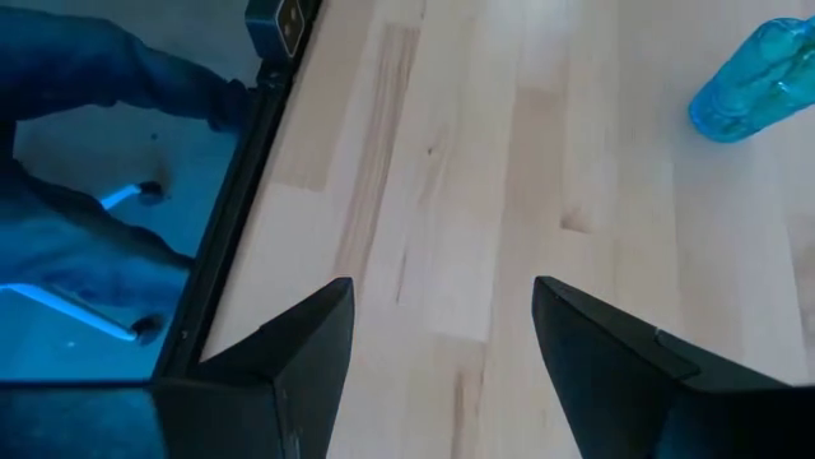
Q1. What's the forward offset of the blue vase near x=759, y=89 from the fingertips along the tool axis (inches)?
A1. 9.1 in.

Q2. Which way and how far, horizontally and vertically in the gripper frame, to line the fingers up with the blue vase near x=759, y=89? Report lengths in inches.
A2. Right by 10.0 in; up by 1.8 in.

